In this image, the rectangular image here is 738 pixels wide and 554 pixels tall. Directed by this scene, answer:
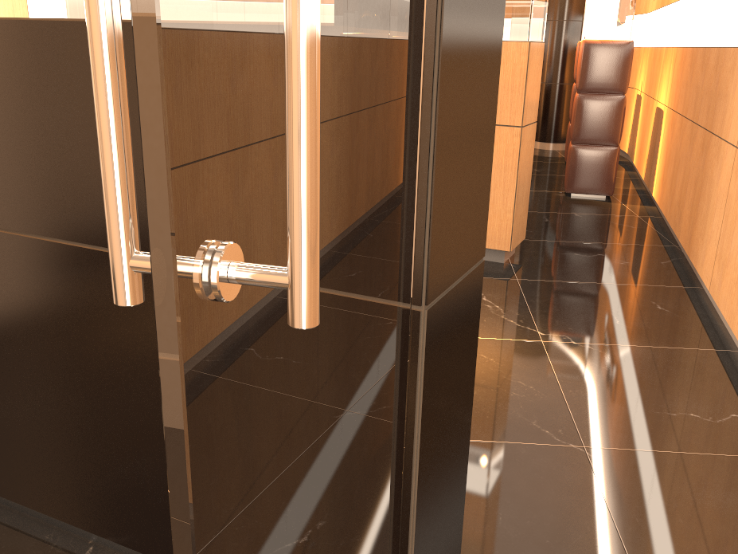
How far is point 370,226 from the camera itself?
99cm

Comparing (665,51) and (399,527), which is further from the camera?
(665,51)

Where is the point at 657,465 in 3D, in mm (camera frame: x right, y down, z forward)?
(1045, 683, 2542)

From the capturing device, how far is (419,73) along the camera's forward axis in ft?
3.99

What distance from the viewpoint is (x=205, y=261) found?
514 mm

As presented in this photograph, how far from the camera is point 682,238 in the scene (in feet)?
16.5

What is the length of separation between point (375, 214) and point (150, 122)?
581 millimetres

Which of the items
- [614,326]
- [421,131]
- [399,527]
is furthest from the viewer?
[614,326]

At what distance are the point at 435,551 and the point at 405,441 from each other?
0.43 m

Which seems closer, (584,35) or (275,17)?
(275,17)

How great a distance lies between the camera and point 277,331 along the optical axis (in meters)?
0.67

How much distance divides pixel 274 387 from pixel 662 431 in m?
2.49

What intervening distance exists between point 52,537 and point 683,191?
15.5 feet

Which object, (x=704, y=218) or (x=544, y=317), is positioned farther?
(x=704, y=218)

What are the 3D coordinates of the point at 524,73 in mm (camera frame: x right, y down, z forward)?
(970, -1268, 4419)

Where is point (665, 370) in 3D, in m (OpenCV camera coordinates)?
(1.39, 0.44, 3.31)

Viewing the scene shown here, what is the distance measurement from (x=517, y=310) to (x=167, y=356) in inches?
144

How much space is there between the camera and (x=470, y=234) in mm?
1573

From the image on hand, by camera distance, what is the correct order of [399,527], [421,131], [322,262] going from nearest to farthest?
[322,262], [421,131], [399,527]

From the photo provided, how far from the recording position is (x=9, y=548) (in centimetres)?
205

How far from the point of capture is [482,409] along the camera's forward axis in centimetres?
291

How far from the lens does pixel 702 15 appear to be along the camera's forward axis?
5.25 m

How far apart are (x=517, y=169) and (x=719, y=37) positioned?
156 centimetres
